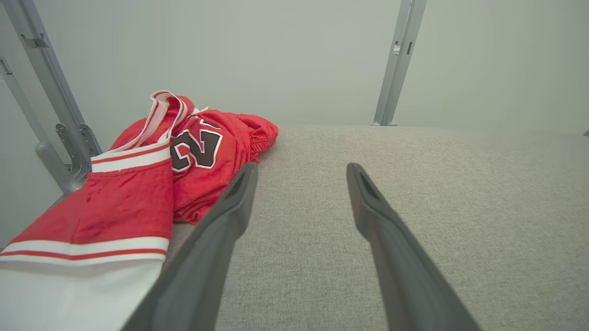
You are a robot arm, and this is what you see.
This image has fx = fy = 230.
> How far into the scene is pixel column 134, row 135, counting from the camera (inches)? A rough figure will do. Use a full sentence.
The distance between the lens and pixel column 134, row 135 is 11 inches.
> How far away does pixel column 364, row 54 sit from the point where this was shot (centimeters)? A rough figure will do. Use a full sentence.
The range from the camera to pixel column 364, row 54 is 67 centimeters.
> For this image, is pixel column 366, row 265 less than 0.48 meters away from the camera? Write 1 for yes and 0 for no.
1
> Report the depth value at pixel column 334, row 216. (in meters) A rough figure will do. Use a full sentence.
Relative to the camera, pixel column 334, row 216 sits at a depth of 0.25 meters.
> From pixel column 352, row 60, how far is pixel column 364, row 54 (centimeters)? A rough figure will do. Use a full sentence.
Pixel column 352, row 60 and pixel column 364, row 54 are 4 centimeters apart.
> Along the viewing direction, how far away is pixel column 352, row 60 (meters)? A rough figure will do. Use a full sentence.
Pixel column 352, row 60 lies at roughly 0.68 meters from the camera.
